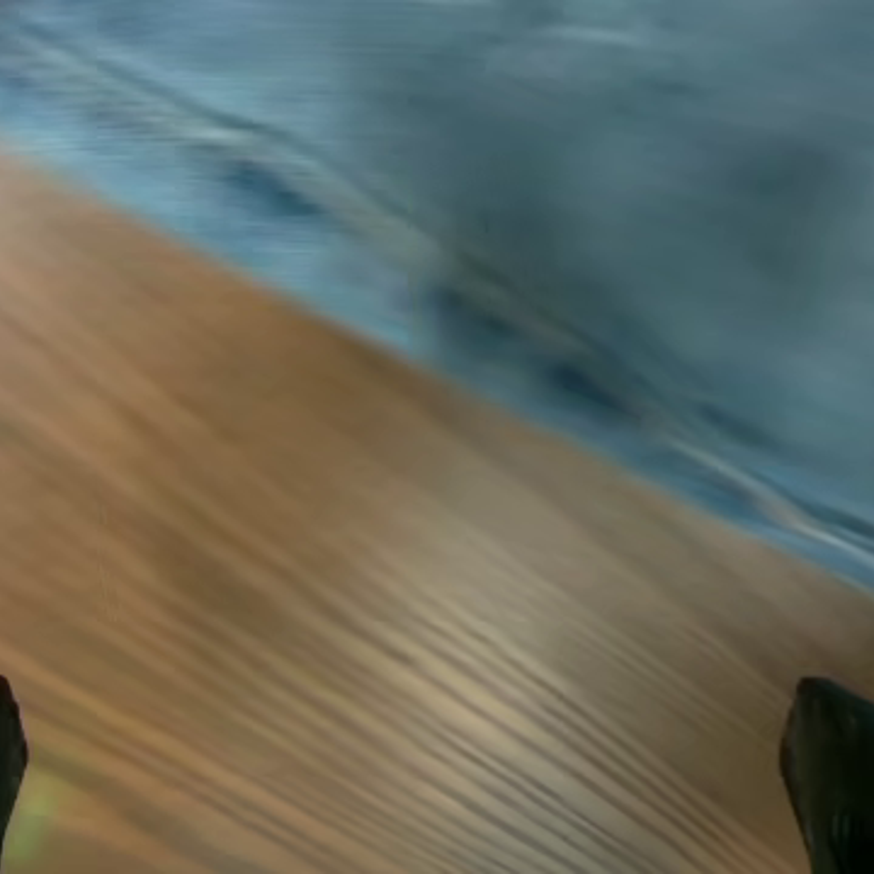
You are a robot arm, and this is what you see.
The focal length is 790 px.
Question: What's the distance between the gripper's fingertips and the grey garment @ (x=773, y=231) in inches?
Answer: 3 inches

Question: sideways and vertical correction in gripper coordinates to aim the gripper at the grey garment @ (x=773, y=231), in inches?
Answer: right by 2 inches / up by 2 inches

